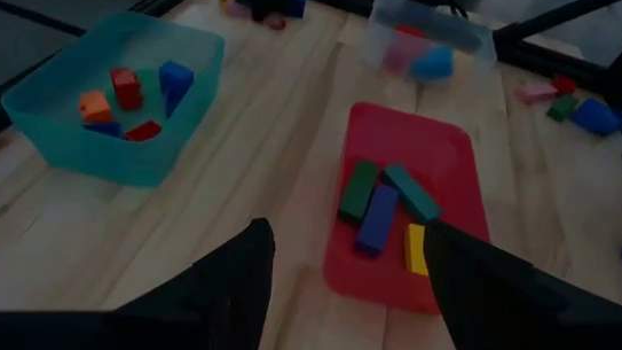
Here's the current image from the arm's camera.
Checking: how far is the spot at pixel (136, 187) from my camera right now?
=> 13.4 in
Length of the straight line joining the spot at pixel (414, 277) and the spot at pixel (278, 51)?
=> 15.4 in
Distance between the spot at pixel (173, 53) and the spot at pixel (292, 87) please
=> 5.8 in
